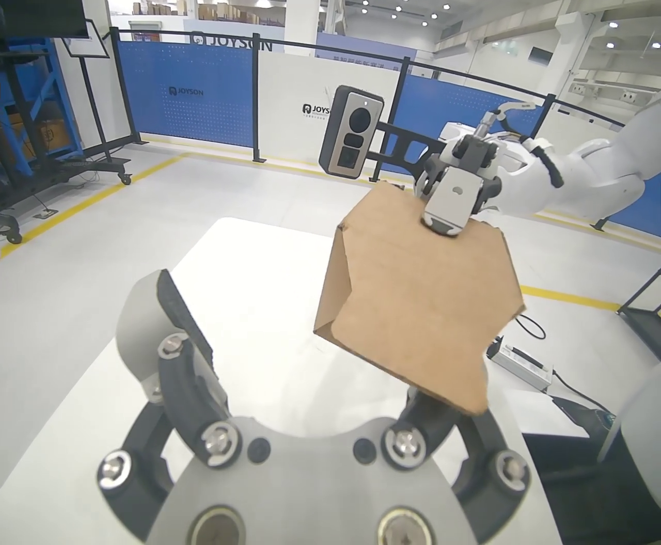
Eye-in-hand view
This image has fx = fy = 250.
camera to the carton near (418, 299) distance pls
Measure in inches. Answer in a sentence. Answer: The z-distance from the camera to the carton near (418, 299) is 3.3 inches.
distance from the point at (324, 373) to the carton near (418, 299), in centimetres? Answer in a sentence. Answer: The distance of the point at (324, 373) from the carton near (418, 299) is about 30.3 centimetres.
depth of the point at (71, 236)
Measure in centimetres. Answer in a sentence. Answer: The range from the camera to the point at (71, 236) is 143.1 centimetres.
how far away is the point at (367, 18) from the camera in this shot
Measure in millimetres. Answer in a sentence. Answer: From the lens, the point at (367, 18) is about 4276 millimetres away.
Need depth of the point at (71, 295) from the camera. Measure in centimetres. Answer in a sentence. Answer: The range from the camera to the point at (71, 295) is 110.0 centimetres.
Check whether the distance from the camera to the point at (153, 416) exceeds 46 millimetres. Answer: Yes.
